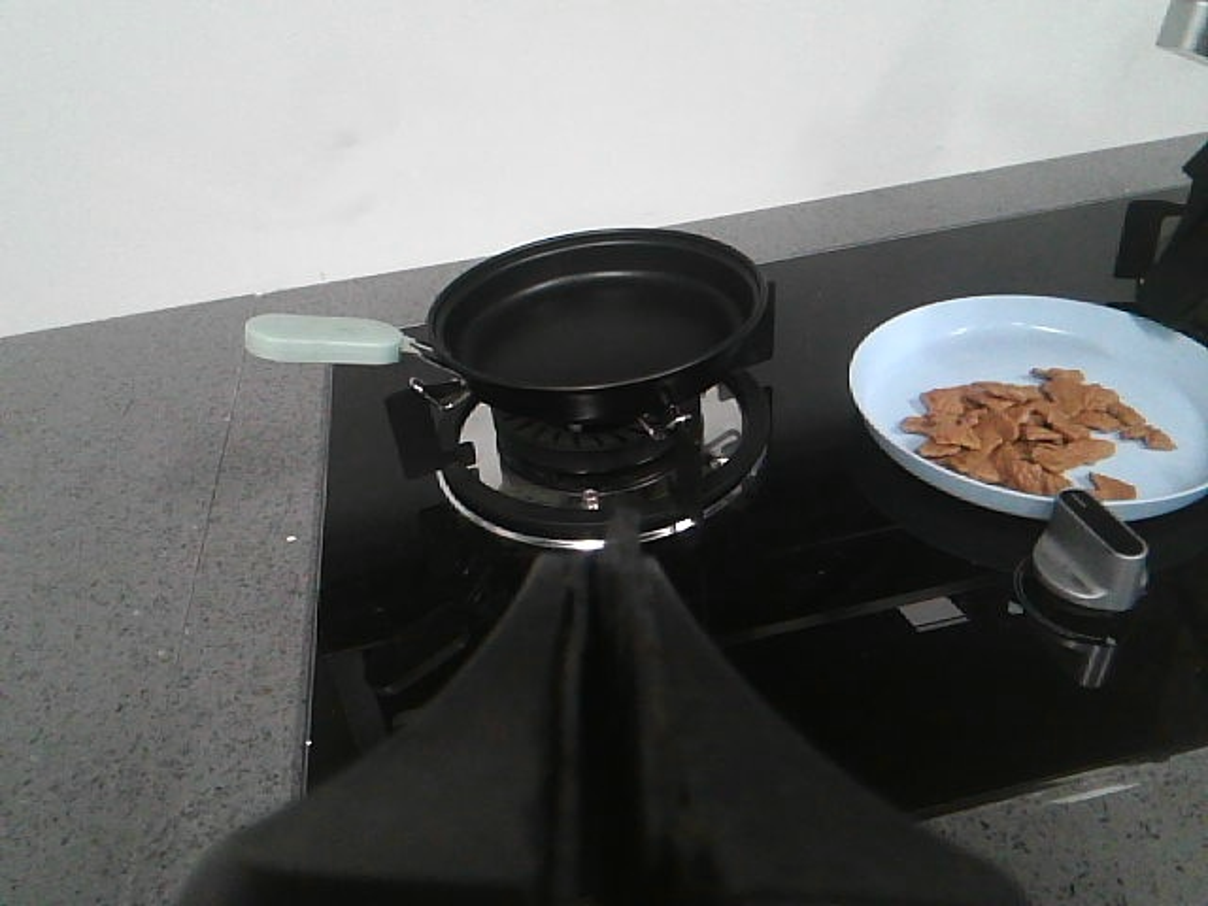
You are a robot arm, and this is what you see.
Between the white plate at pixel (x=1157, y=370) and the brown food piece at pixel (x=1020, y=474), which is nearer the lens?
the brown food piece
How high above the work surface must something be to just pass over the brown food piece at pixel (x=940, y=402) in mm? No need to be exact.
18 millimetres
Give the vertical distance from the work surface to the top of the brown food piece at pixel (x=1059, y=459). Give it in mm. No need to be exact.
18 millimetres
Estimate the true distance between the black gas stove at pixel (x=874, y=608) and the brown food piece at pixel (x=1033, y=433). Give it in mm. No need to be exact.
131 millimetres
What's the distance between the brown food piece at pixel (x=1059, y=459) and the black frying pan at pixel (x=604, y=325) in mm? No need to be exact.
229 millimetres
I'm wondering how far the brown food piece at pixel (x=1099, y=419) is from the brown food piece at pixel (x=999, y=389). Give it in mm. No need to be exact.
47 millimetres
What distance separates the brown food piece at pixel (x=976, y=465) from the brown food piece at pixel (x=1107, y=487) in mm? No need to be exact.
55 millimetres
